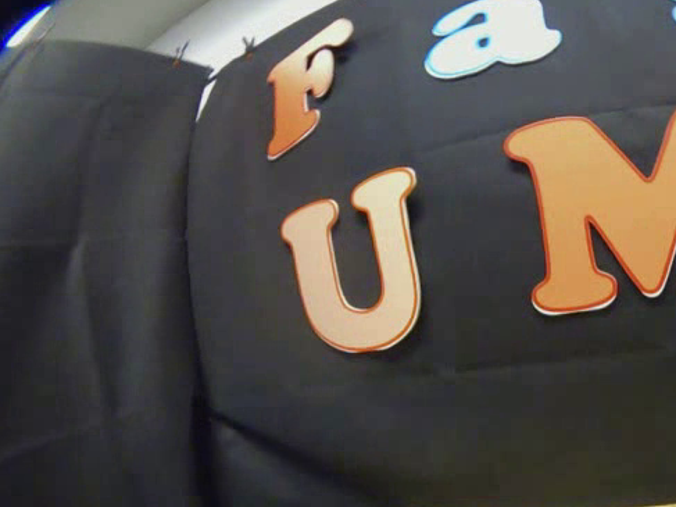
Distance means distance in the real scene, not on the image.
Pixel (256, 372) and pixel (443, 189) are 58 centimetres apart.
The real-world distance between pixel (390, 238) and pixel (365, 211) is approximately 8 centimetres.
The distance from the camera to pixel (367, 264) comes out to 76 centimetres.
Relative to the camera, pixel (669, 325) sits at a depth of 47 centimetres.
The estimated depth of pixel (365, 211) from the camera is 76 centimetres.
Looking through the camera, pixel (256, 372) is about 93 centimetres away.
